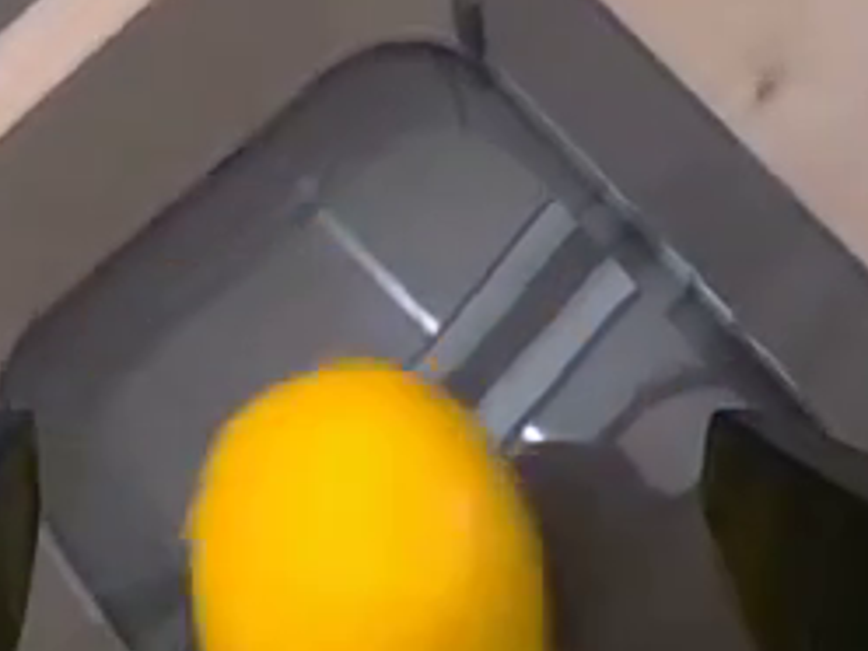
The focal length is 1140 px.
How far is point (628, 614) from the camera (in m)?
0.19
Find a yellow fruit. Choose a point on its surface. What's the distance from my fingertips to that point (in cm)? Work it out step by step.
Where the fingertips would meet: at (377, 483), depth: about 11.0 cm
Yellow fruit: at (369, 551), depth: about 14.2 cm
Ahead = object depth - fingertip depth = 14.2 - 11.0 = 3.2 cm
Right of the fingertips: about 0.2 cm
Down from the fingertips: about 1.4 cm
Distance = sqrt(ahead^2 + right^2 + down^2) = sqrt(3.2^2 + 0.2^2 + 1.4^2) = 3.5 cm
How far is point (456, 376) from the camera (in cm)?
20.3
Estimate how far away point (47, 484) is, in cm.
21.7
